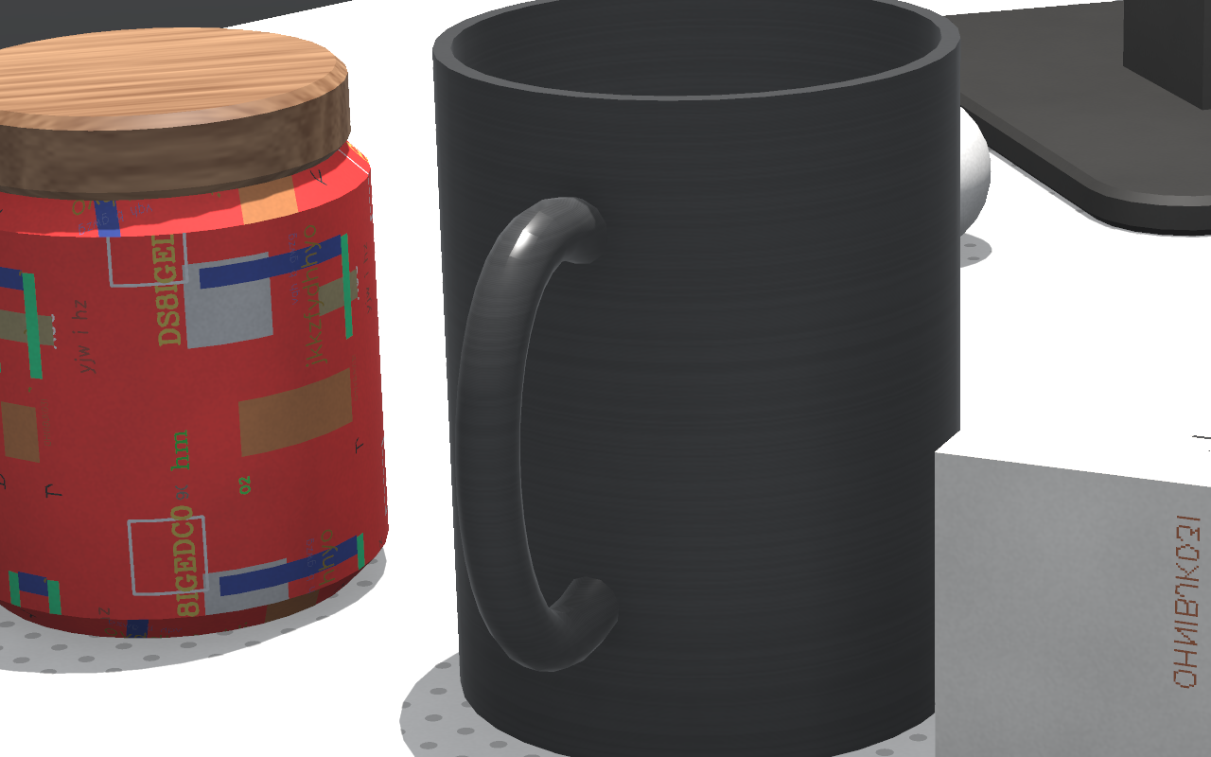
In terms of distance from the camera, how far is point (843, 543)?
58.8 centimetres

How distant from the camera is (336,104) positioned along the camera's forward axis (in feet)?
2.137

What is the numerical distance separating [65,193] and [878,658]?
161mm

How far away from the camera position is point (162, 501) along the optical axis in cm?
64.3

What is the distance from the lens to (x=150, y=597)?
2.126 ft

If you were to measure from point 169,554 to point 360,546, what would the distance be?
0.132 ft

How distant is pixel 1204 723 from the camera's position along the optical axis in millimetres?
512

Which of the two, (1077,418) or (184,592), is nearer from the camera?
(1077,418)

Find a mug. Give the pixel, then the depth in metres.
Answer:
[698,367], 0.573 metres

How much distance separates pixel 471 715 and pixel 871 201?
0.380 feet

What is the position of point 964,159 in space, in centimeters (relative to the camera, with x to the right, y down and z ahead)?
(8.4, -5.2, 85.9)

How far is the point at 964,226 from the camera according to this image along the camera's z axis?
34.16 inches

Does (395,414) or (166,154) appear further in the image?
(395,414)

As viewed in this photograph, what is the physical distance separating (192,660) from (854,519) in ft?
0.427

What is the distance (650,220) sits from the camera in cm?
56.7

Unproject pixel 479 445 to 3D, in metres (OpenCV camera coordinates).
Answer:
(-0.019, 0.010, 0.547)

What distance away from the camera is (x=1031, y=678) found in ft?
1.712

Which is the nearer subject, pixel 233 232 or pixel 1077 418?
pixel 1077 418
